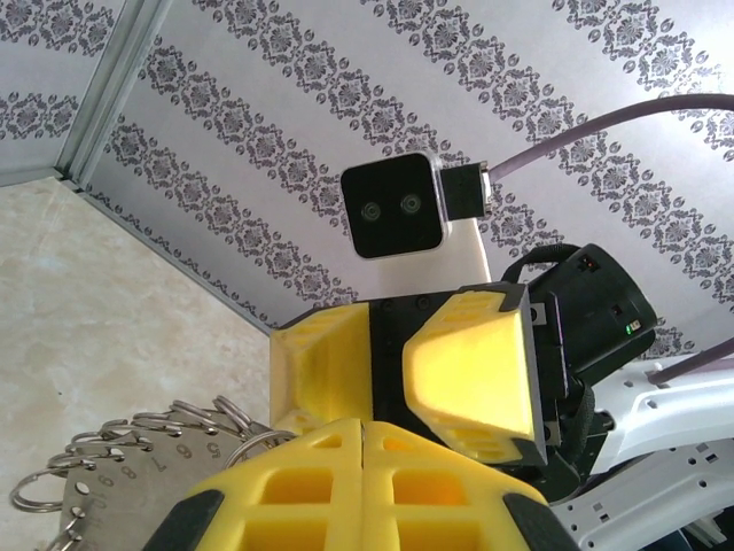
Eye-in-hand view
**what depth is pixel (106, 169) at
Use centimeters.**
72.4 cm

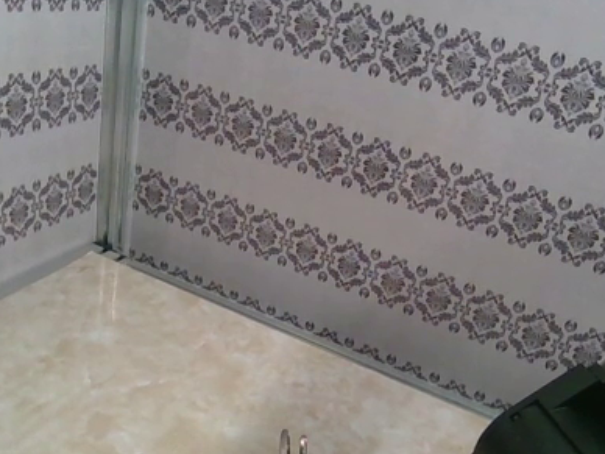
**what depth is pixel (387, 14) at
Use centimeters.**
67.9 cm

